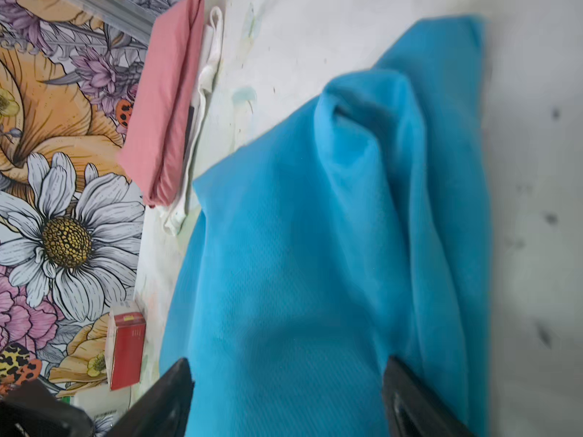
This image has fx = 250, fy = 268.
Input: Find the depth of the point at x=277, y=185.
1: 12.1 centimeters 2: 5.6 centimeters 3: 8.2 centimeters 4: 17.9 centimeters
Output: 1
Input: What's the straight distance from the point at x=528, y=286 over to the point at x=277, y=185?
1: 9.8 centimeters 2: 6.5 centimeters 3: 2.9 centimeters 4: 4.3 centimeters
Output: 1
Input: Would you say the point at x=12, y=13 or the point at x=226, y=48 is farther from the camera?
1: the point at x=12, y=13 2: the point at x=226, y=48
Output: 1
